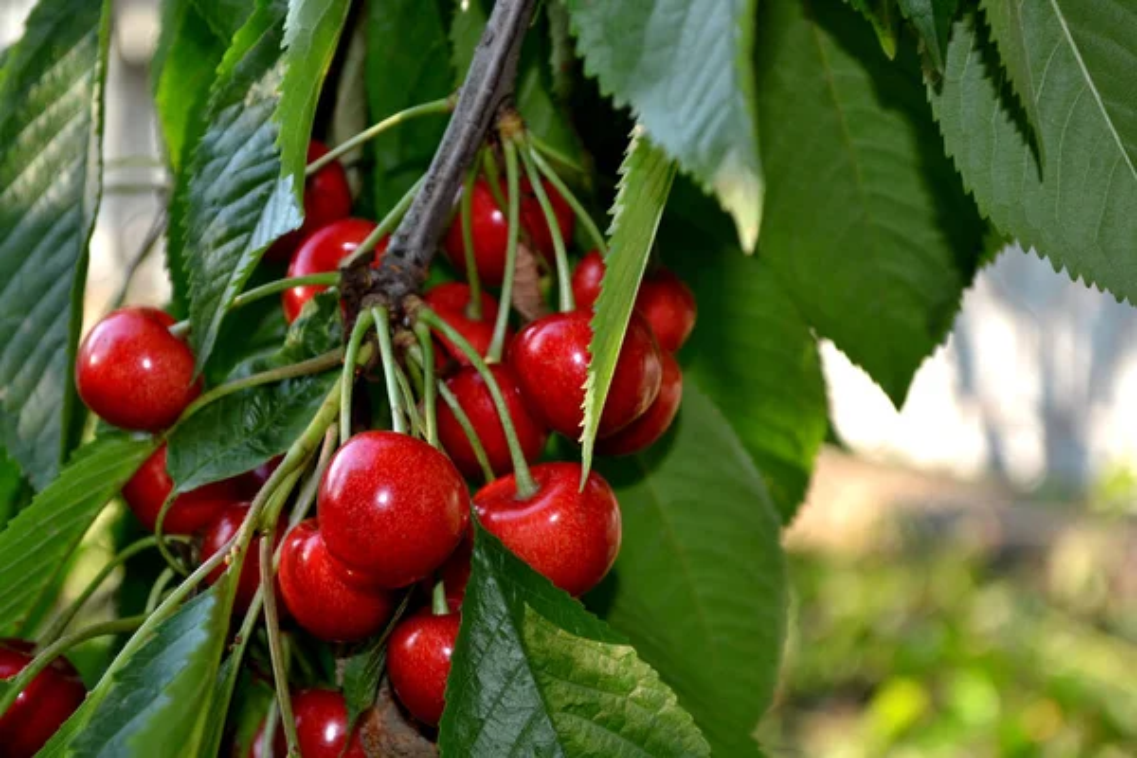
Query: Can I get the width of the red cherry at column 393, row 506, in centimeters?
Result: Something like 2.1 cm.
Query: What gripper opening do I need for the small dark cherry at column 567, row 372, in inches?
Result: I'd say 0.9 in.
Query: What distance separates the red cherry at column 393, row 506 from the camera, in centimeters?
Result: About 27.8 cm.
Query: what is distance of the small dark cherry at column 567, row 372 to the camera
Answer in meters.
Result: Roughly 0.305 m from the viewpoint.
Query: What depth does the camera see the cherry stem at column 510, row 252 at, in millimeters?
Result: The depth is 328 mm.
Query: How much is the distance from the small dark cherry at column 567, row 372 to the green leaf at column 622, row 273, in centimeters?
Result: Straight line: 3.5 cm.
